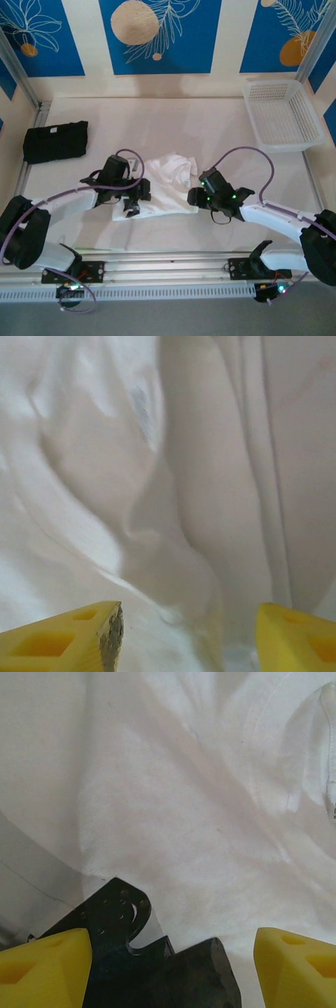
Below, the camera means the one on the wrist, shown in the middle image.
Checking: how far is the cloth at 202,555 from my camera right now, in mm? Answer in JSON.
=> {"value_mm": 137}
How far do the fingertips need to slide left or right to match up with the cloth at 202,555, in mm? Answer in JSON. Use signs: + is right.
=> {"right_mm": 6}
